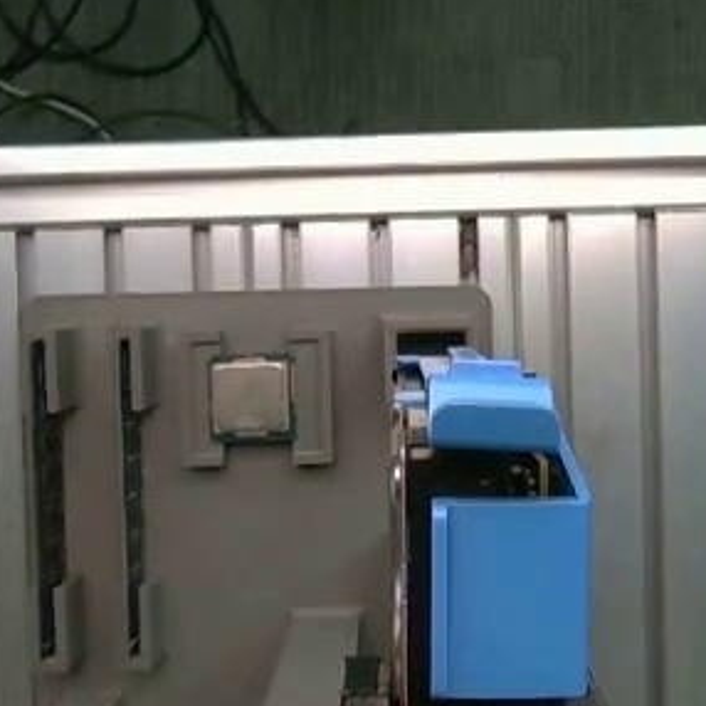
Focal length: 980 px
I want a half-size crop that includes the disk. Which half do I discard, right or left?
(A) left (B) right

(A)

Should a rope on the disk be pulled rightwards to centre it in the frame?
(A) no (B) yes

(A)

Does the left side of the frame lie nearer to the grey holder block at (x=159, y=487) than the right side does?
(A) no (B) yes

(B)

To focus on the disk instead of the grey holder block at (x=159, y=487), should a photographer set the lens farther or nearer?
(A) nearer (B) farther

(A)

